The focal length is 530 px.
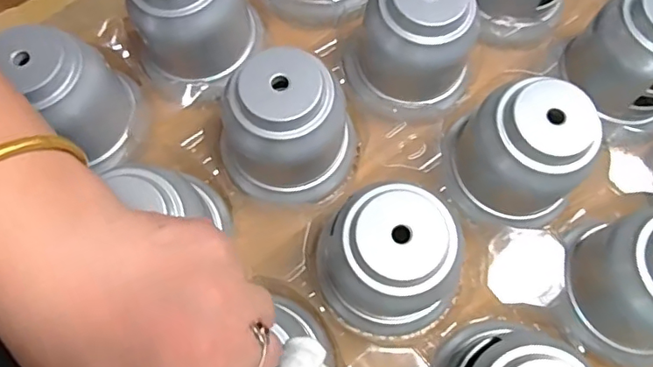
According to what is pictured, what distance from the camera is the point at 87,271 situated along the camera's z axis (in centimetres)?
17.4

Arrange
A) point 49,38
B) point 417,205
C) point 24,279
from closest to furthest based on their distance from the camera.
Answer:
point 24,279
point 417,205
point 49,38

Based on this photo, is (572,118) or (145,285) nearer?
(145,285)

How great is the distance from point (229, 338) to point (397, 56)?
0.727 feet

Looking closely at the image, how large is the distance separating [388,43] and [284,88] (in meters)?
0.082

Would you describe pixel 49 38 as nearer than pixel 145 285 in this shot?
No

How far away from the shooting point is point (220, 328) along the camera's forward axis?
17.8cm

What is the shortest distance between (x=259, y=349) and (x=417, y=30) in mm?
213

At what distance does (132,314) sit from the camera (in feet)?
0.558

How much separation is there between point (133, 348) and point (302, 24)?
0.985ft

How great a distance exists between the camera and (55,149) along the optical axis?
19.4cm

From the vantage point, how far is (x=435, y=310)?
32.6cm

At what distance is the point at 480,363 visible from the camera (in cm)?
26.4

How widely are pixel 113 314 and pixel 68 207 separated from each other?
4.1 centimetres

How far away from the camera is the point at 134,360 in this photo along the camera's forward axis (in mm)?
167

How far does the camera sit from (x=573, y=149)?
28.6 centimetres

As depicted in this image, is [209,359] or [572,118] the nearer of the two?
[209,359]

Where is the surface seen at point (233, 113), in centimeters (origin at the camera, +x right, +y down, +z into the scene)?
(-5.3, -4.0, 30.2)

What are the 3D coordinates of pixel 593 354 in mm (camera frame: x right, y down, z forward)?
(166, 106, 329)

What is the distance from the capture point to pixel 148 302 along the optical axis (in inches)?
6.77

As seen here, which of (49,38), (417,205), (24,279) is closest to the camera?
(24,279)

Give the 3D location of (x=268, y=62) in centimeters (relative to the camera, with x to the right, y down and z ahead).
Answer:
(-3.3, -6.8, 30.0)

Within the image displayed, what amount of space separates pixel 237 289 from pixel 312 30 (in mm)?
275
